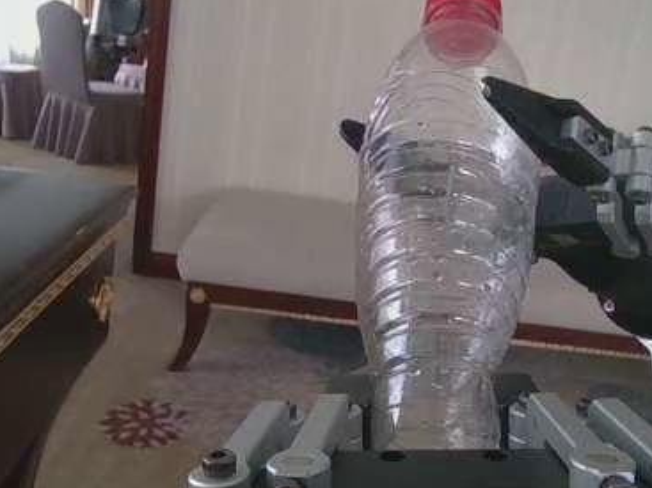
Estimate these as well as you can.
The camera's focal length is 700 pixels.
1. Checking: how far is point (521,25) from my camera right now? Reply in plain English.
In this image, the depth of point (521,25) is roughly 7.9 ft.
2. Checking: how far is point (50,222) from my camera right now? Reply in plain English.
In this image, the depth of point (50,222) is roughly 1.9 ft.
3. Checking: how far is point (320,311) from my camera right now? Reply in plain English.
In this image, the depth of point (320,311) is roughly 6.7 ft.
